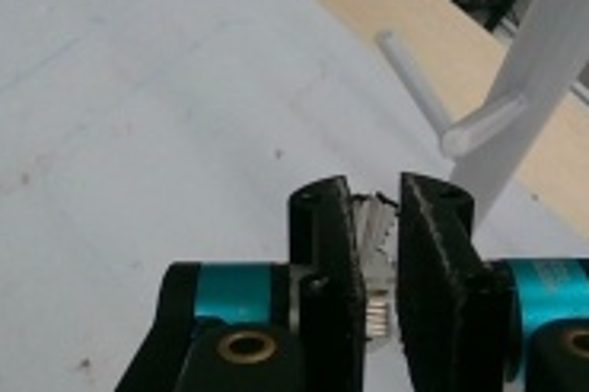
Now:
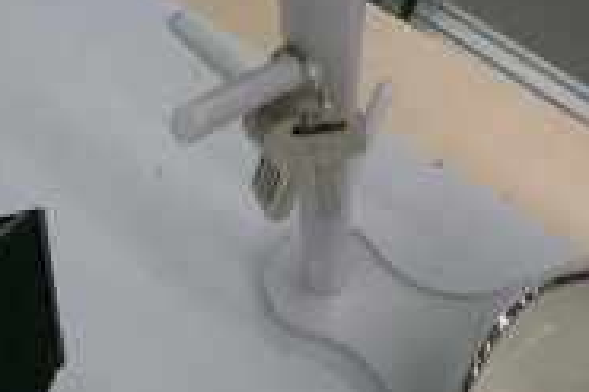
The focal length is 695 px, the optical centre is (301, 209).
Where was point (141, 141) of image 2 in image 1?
[266, 124]
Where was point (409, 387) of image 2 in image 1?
out of view
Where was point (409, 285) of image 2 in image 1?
hidden
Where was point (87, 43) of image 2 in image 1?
[227, 23]
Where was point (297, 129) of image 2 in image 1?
moved
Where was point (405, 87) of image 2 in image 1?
hidden
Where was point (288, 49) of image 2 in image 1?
[502, 89]
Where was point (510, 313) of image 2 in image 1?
out of view
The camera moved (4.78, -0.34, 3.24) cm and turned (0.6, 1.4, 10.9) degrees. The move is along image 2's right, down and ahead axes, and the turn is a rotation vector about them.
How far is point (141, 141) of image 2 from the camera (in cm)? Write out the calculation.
Match in image 1: (266, 124)
Lens distortion: small
With the camera's turn undone = (266, 124) rotated by (-0.6, -1.4, -10.9) degrees = (234, 141)
Parallax in x = 234 − 141 = 93 px
Pixels from centre = 234 − 301 = -67 px
Depth = (focal length × move right − pixels from centre × move ahead) / parallax = (695 × 4.78 − (-67) × 3.24) / 93 = (3322.1 − (-217.08)) / 93 = 3539.18 / 93 = 38.1 cm
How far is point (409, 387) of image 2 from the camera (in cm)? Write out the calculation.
Match in image 1: out of view, so can't triangulate
Estimated depth ≈ 30.9 cm
